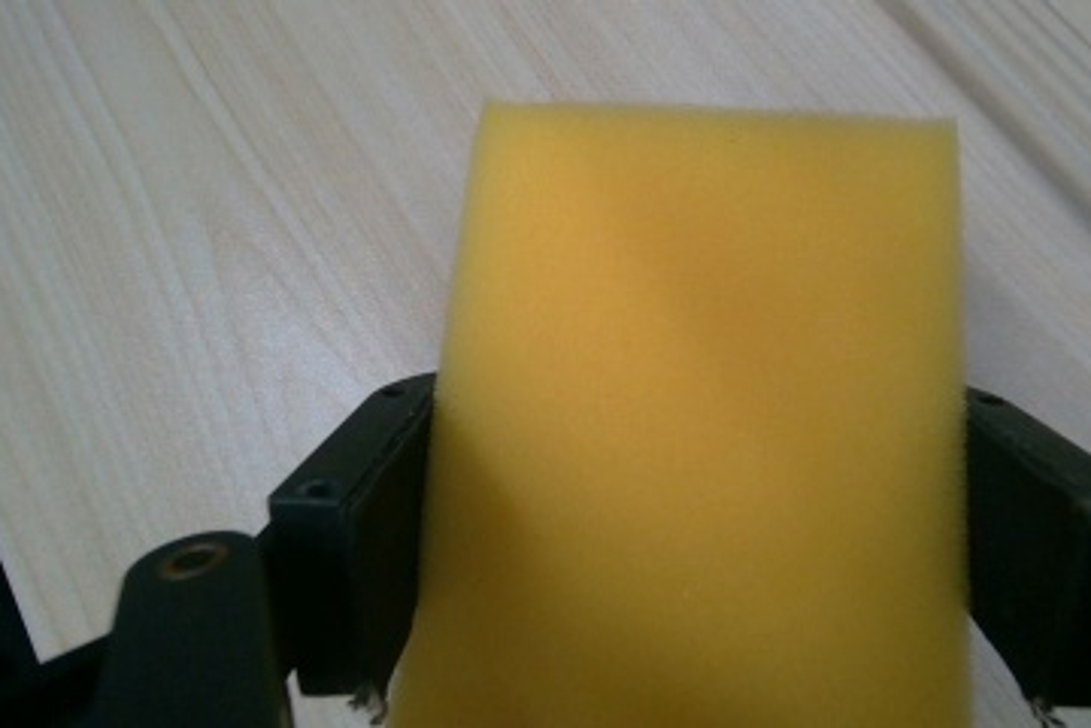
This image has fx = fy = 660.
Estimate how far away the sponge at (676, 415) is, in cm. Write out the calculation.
Physical span ≈ 6.7 cm
Opposite edges: (437, 415), (962, 415)
Apparent span = 962 − 437 = 525 px
Distance = focal length × physical span ÷ apparent span = 660 × 6.7 ÷ 525 = 8.4 cm
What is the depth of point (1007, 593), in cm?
7.5
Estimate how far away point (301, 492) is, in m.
0.07
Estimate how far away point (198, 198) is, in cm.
15.3
